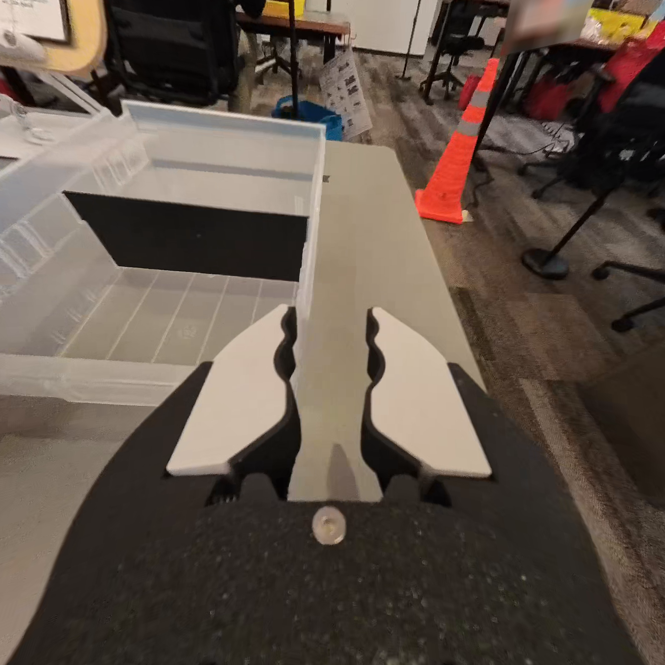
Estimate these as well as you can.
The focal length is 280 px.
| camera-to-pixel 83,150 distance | 241 millimeters. |
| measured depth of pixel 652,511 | 824 millimeters. |
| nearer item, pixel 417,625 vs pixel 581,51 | Pixel 417,625. |
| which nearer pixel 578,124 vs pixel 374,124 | Pixel 578,124. |
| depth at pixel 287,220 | 239 millimeters. |
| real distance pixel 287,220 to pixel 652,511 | 1303 millimeters. |
